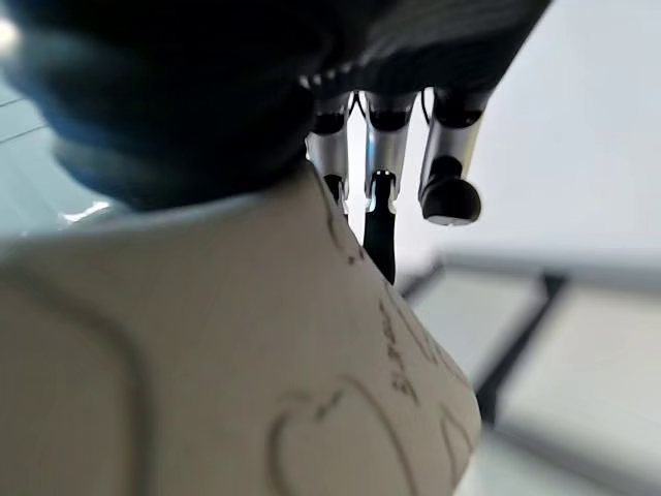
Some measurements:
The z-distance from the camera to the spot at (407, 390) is 0.081 meters.
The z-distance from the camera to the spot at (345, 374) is 0.068 meters.
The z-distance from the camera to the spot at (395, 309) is 0.088 meters.
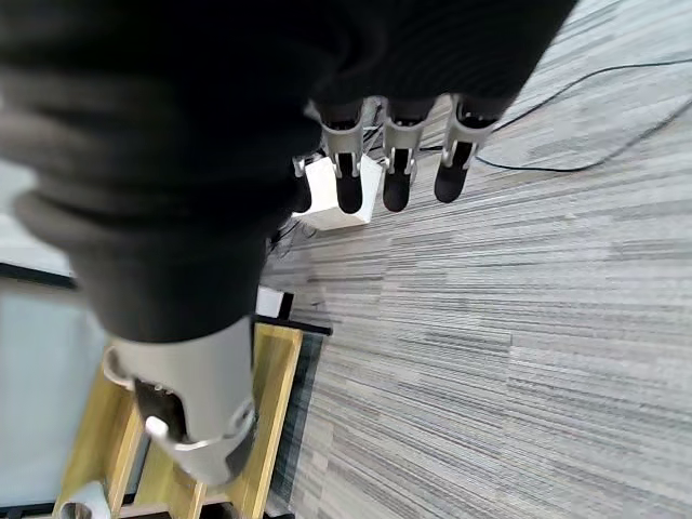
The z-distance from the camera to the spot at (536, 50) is 0.072 meters.
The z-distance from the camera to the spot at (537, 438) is 0.556 meters.
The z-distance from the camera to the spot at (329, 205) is 1.004 meters.
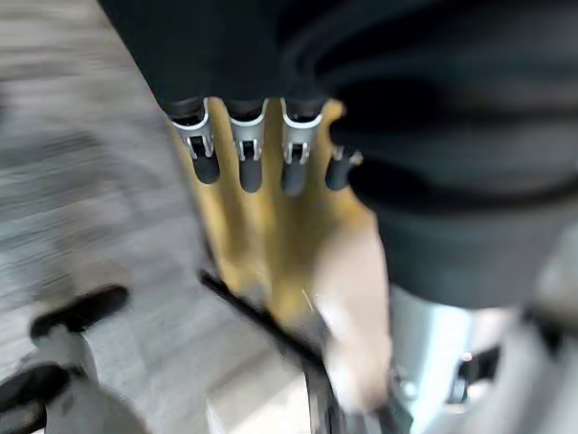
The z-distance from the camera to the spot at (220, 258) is 0.667 meters.
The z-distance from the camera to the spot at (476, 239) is 0.090 meters.
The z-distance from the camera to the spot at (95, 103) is 0.547 meters.
